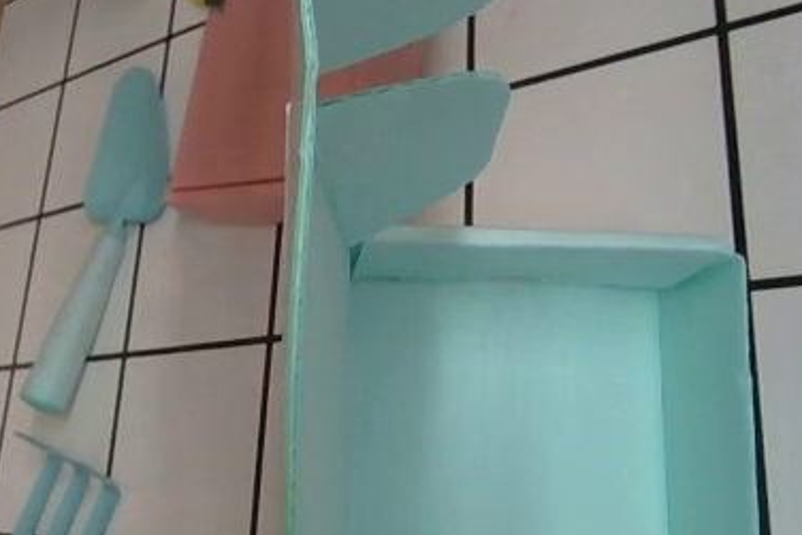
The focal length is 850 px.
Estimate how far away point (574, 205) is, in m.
0.323
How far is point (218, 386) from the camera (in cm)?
40.9
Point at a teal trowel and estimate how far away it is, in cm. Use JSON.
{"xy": [131, 169], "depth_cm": 48.5}
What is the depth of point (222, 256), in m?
0.432
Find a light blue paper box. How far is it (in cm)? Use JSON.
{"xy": [521, 435], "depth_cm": 24.8}
